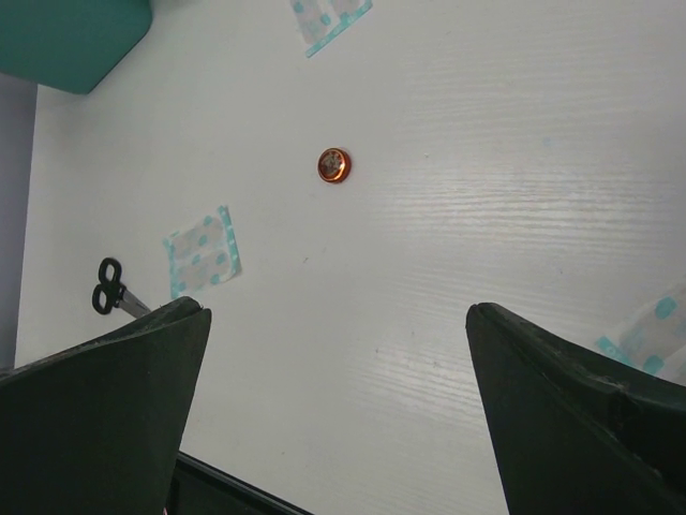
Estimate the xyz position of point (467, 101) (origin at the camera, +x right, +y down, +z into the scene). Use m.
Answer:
(0.082, -0.102, 0.300)

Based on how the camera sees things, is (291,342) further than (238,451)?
No

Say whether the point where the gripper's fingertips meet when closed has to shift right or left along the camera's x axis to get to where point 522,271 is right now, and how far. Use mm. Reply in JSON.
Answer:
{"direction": "right", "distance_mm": 111}

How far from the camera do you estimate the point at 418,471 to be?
1.023 ft

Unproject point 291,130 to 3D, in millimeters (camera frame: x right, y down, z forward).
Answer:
(-42, -103, 375)

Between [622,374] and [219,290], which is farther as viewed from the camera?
[219,290]

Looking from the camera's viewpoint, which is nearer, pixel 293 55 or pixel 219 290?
pixel 293 55

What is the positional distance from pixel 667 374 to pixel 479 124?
0.177 metres

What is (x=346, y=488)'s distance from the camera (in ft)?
1.118

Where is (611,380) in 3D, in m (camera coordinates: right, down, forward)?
(0.049, 0.022, 0.083)

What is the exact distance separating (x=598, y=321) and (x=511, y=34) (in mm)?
182

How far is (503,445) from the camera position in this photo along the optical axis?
118 millimetres

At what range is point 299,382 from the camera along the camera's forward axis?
0.365m

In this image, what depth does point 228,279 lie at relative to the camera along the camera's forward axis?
407mm

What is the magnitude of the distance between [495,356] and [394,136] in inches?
9.12

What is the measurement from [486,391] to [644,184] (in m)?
0.185

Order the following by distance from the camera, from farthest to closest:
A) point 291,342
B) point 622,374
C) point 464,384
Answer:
point 291,342 → point 464,384 → point 622,374

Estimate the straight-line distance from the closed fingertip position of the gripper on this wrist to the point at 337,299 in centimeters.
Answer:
20.0

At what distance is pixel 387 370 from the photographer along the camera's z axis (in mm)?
326

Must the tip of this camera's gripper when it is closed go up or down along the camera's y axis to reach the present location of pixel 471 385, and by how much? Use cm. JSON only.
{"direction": "down", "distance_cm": 6.4}

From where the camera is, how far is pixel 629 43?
0.253 m

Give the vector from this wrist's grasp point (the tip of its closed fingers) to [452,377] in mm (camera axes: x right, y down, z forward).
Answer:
(74, 60, 152)

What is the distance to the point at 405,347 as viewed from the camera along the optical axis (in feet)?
1.047

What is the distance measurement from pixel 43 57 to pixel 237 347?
0.350 meters

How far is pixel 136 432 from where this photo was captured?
100 millimetres

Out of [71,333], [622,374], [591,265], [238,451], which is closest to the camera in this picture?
[622,374]

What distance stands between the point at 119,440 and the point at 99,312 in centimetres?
46.8
